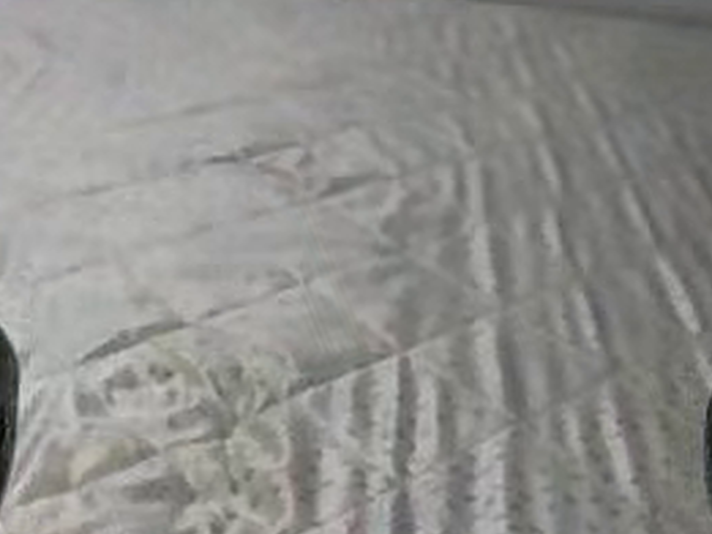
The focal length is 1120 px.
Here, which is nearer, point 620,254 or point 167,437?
point 167,437

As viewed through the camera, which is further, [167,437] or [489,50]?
[489,50]

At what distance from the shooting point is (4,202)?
2.732 feet

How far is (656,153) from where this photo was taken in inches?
41.82

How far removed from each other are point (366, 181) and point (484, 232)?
0.12 meters

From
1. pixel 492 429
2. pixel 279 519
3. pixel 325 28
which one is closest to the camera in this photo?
pixel 279 519

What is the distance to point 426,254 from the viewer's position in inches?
33.04

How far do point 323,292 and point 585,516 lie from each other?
0.826ft

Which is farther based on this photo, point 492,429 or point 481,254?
point 481,254

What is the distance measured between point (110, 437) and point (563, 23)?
924 millimetres

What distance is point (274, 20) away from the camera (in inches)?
49.23

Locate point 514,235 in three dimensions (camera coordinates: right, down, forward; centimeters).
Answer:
(12.4, -2.4, 88.2)

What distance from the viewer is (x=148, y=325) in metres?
0.72

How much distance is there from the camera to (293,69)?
3.701 feet

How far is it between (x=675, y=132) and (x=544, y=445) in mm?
550

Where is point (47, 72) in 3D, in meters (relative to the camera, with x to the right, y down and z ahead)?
(-0.296, -0.186, 1.057)

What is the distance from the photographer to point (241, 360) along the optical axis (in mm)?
698

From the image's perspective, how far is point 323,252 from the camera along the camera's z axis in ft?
2.70

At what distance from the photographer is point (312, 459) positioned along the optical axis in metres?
0.62

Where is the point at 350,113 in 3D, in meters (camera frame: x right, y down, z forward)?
(-0.006, -0.143, 1.049)

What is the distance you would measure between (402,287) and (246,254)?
0.379ft

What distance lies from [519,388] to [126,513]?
0.883 feet

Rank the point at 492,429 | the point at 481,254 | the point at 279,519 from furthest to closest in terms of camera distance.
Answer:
1. the point at 481,254
2. the point at 492,429
3. the point at 279,519
